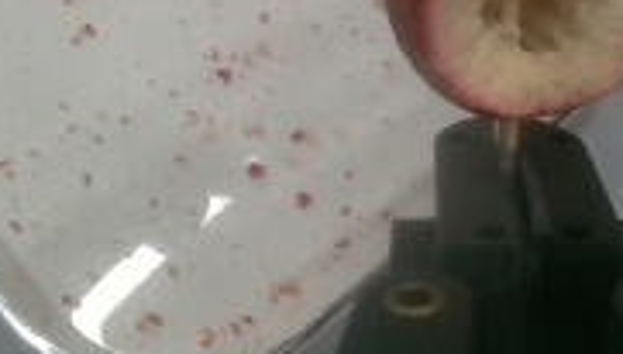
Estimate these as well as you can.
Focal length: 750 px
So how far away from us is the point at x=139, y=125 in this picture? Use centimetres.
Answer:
15.1 cm
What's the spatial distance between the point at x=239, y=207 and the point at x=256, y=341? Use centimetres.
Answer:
2.6 cm
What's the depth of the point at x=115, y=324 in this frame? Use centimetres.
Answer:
13.2 cm
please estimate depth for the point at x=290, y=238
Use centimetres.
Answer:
14.8 cm
